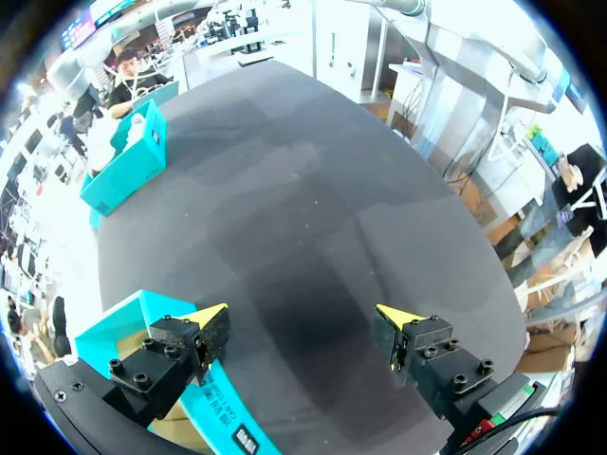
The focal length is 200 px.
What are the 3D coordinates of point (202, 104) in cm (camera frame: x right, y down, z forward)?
(-40.9, -52.5, 63.0)

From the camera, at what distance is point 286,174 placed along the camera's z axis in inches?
17.08

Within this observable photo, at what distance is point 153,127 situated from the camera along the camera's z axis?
0.45m

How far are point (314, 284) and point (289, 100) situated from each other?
592 mm

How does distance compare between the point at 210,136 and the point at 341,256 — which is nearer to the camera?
the point at 341,256

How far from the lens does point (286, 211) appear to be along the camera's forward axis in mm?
393

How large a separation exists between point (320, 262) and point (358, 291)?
8.4 centimetres

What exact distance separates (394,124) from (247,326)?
1.53m

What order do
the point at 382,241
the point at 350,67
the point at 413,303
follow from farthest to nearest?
1. the point at 350,67
2. the point at 382,241
3. the point at 413,303

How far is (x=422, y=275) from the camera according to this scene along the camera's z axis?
32.6cm

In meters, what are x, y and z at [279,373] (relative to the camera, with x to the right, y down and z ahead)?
(-0.037, 0.234, 0.270)

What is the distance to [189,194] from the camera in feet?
1.41

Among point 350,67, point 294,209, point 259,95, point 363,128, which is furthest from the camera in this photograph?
point 350,67

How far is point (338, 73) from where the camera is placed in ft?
7.01

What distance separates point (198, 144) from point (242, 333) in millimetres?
529

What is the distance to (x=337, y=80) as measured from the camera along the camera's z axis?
2009 mm

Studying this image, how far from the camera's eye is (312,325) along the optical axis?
0.997 feet

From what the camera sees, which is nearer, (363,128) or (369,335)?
(369,335)

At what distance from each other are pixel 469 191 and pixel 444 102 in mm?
856

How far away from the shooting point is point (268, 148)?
1.557 feet

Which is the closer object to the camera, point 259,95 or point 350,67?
point 259,95

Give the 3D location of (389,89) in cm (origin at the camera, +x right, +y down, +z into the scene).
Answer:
(107.2, -174.9, 182.8)

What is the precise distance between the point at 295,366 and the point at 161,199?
1.625 ft
